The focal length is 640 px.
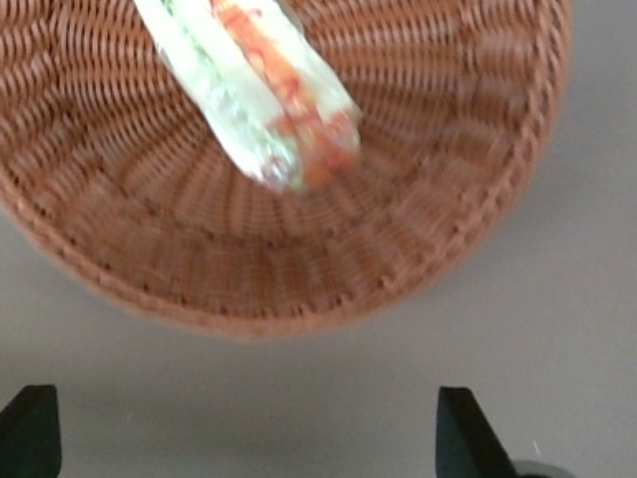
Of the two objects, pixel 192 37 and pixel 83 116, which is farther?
pixel 83 116

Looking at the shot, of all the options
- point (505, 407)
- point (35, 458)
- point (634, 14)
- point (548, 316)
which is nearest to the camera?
point (35, 458)

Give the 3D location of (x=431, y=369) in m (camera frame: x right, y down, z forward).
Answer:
(0.072, 0.083, 0.422)

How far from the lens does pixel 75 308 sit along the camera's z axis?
403mm

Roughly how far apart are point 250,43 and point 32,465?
0.170m

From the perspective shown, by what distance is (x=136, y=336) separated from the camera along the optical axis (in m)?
0.412

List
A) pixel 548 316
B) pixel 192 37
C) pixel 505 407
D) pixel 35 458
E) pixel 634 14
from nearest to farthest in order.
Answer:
pixel 35 458
pixel 192 37
pixel 634 14
pixel 548 316
pixel 505 407

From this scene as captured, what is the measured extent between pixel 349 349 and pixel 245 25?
0.232 metres

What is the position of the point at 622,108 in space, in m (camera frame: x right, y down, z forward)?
(0.169, -0.073, 0.356)

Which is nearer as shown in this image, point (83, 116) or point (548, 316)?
point (83, 116)

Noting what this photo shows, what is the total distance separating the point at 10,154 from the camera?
31.5cm

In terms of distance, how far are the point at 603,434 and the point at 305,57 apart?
1.133ft

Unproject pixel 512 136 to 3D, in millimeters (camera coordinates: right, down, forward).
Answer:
(94, -50, 313)

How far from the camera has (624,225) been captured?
38.4 cm

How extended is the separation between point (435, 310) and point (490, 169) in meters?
0.116

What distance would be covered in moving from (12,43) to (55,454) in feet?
0.768

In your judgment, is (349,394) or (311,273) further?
(349,394)

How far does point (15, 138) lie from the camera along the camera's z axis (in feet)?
1.037

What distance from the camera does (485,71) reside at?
0.324 m

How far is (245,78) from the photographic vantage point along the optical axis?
240mm

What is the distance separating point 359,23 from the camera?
1.062ft

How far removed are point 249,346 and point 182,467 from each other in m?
0.109

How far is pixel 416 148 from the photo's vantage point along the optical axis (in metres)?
0.349
